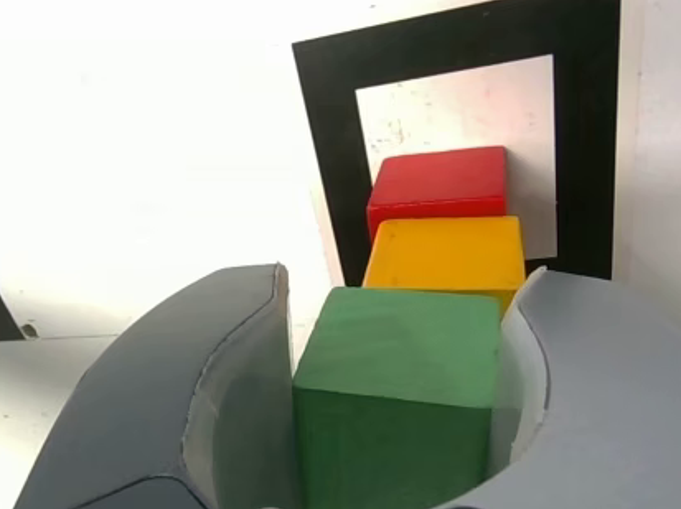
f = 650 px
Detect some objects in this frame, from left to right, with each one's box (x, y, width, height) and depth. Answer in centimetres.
- yellow cube: [363, 216, 161, 99], 16.9 cm
- red cube: [368, 147, 138, 92], 19.6 cm

